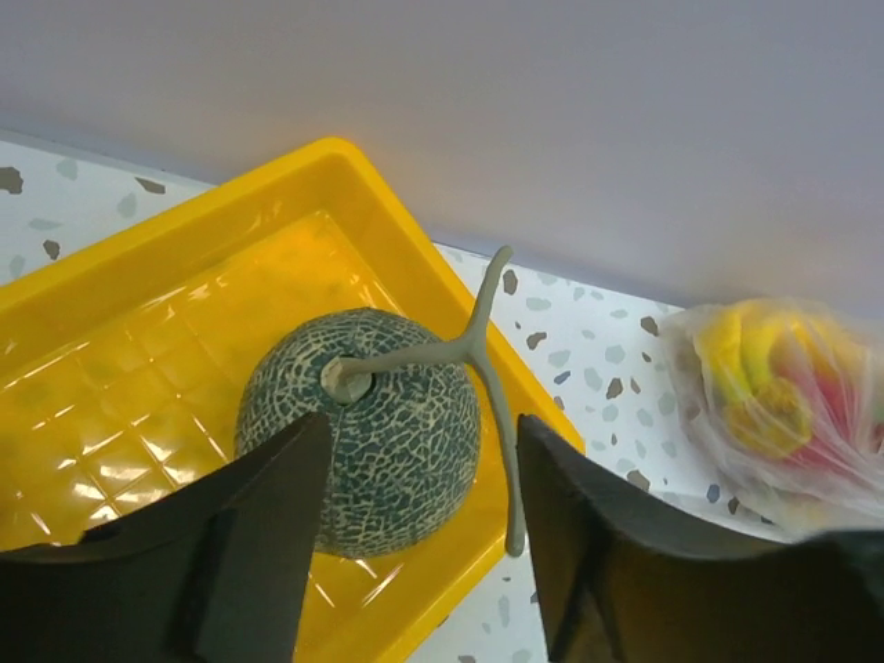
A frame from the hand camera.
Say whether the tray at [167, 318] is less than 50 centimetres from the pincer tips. Yes.
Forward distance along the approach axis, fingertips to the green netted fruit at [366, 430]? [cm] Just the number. 3.3
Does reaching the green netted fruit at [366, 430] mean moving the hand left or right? left
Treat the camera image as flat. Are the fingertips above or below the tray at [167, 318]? Below.
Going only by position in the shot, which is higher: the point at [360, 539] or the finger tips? The finger tips.
